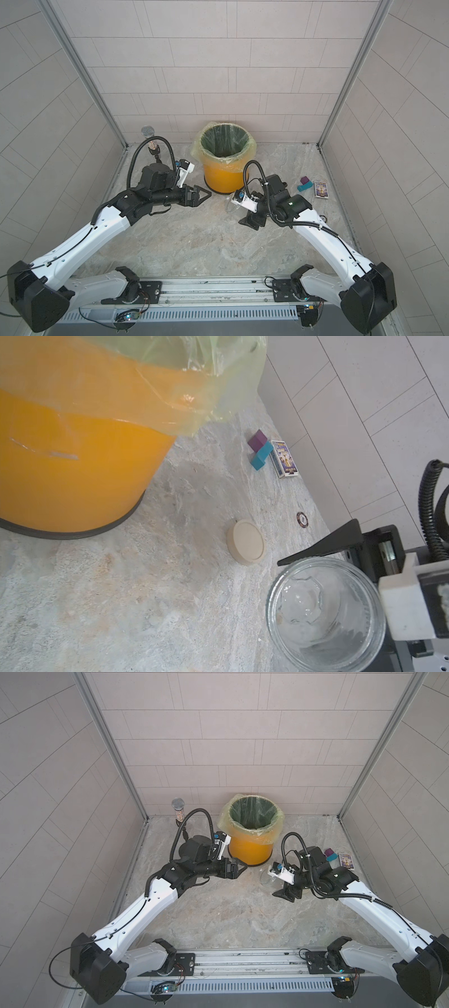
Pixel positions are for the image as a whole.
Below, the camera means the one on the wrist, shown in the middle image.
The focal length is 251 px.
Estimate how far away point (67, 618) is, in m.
0.28
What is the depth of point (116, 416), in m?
0.16
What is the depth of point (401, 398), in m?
0.54
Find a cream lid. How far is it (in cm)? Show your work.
Location: (245, 547)
Edges: (238, 520), (252, 563)
Span in the image = √((252 - 238)² + (563 - 520)²) = 45 px
True span ≈ 7.8 cm
Distance = focal length × true span / span in the image = 251 × 7.8 / 45 = 43.5 cm
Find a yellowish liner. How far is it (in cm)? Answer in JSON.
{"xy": [153, 352], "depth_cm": 12.6}
